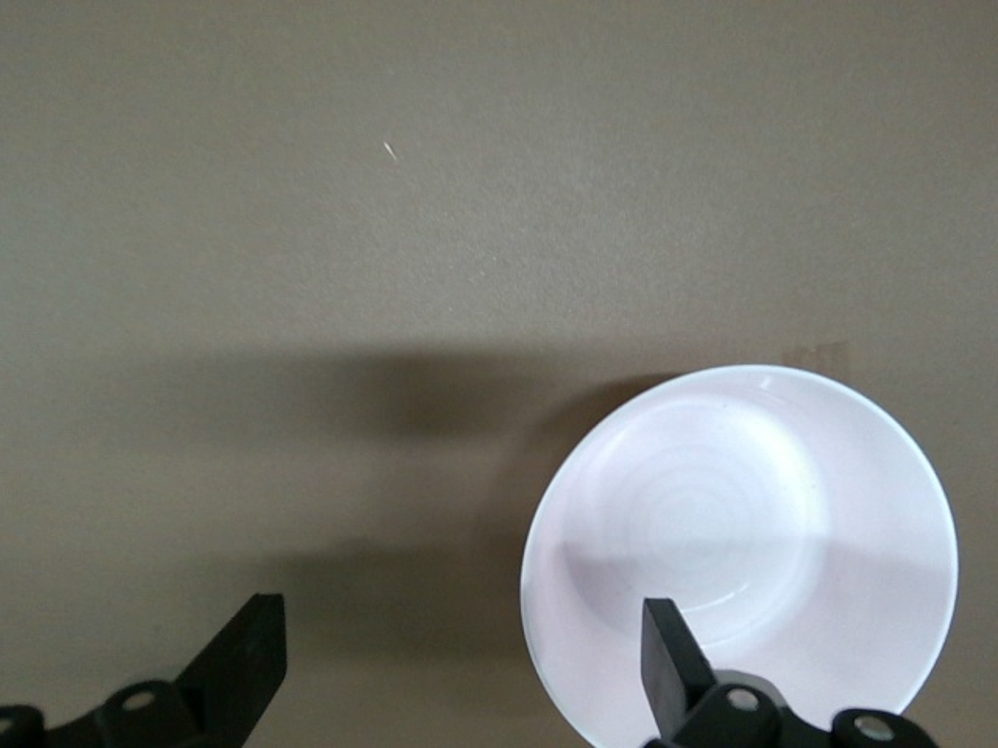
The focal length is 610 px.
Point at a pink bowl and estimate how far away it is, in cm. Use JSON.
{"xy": [747, 515], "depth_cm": 20.5}
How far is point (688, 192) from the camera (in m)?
0.19
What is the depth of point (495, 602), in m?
0.21
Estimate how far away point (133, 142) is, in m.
0.19
